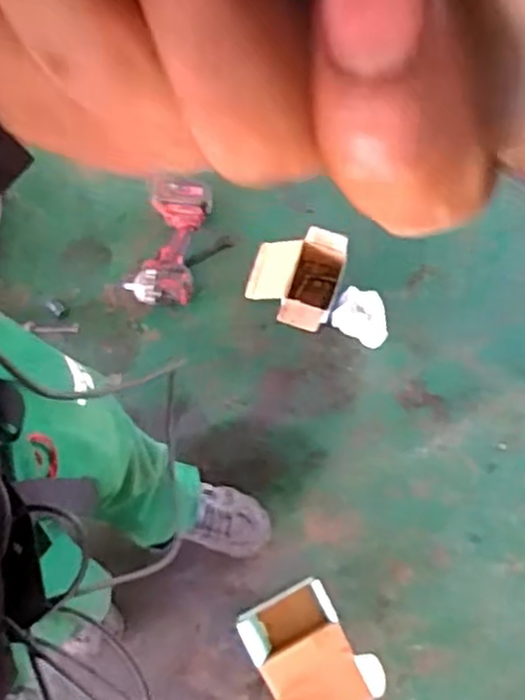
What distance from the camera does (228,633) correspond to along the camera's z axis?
1.33m

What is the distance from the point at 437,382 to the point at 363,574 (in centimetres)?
39.4

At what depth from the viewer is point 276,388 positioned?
4.743 ft

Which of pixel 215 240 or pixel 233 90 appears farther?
pixel 215 240

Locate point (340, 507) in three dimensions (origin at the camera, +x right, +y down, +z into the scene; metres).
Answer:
(0.147, 0.294, 1.387)

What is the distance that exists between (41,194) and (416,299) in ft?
2.65

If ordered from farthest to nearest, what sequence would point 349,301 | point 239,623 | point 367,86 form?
point 349,301
point 239,623
point 367,86

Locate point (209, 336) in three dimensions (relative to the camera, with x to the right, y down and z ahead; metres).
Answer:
(-0.106, -0.027, 1.442)

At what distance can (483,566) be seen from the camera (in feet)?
4.49

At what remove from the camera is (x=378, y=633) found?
1320mm

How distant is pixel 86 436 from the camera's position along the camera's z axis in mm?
684

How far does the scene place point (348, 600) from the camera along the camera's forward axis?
4.398 ft

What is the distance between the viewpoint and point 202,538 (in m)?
1.32

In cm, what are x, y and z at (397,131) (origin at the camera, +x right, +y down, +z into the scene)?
(1.5, -2.5, 8.3)

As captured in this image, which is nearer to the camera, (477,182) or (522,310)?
(477,182)

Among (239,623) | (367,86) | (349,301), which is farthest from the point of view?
(349,301)

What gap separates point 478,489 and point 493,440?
0.10 m

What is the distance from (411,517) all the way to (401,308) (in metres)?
0.41

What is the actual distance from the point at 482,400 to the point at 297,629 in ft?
1.83

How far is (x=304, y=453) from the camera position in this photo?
1412mm

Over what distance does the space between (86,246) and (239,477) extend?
0.57 meters

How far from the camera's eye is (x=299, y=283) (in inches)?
58.22
